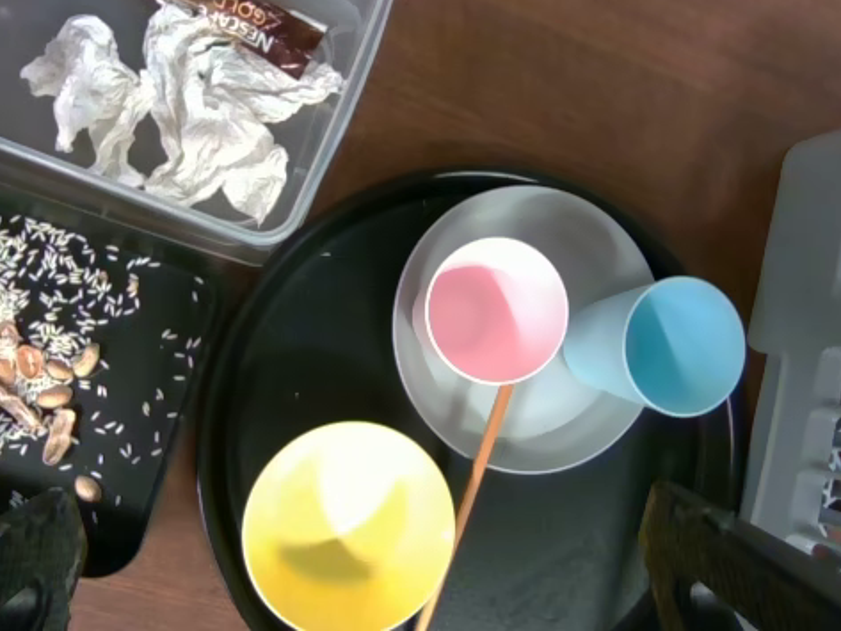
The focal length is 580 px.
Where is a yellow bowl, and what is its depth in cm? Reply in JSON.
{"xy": [345, 527], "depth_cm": 36.2}
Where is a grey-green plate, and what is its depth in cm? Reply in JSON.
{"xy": [562, 427], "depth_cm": 38.9}
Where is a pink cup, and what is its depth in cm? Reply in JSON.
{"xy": [495, 308], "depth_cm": 31.6}
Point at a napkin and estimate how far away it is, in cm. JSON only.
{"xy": [180, 105], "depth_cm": 34.3}
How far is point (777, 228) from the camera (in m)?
0.430
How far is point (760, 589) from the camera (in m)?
0.068
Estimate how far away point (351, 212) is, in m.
0.367
